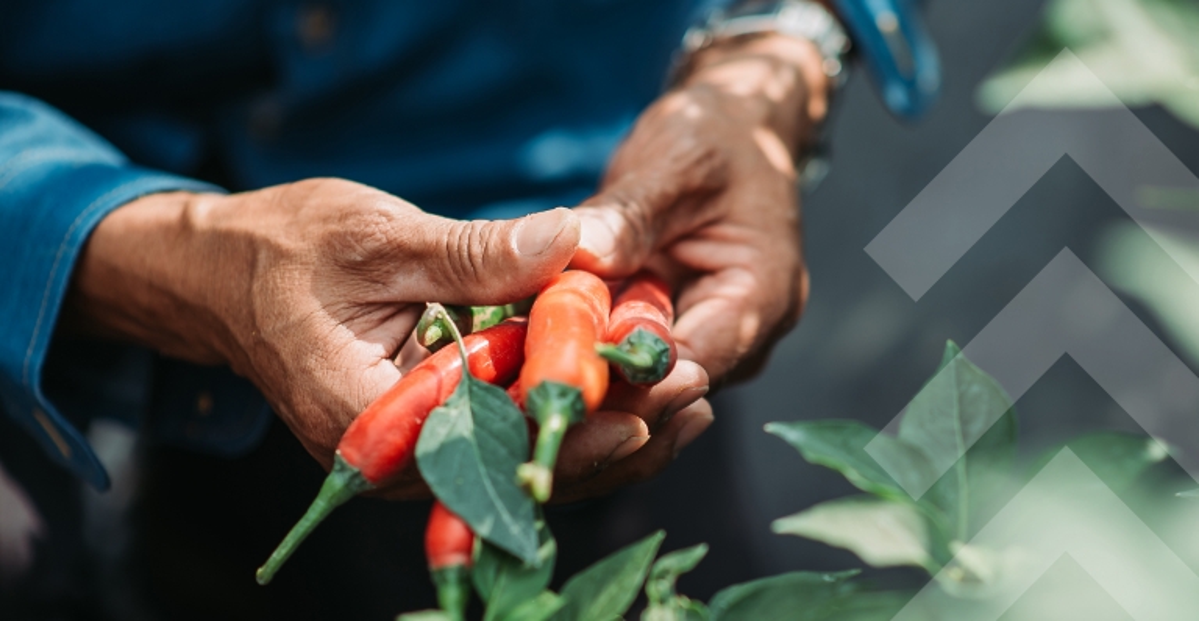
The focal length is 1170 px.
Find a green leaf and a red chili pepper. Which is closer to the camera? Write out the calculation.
Green leaf: pixel (964, 440), depth ≈ 34.7 cm
Red chili pepper: pixel (402, 426), depth ≈ 39.1 cm
Comparison: 34.7 < 39.1
Answer: green leaf
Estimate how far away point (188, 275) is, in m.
0.523
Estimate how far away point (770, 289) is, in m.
0.569
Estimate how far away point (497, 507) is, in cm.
34.1
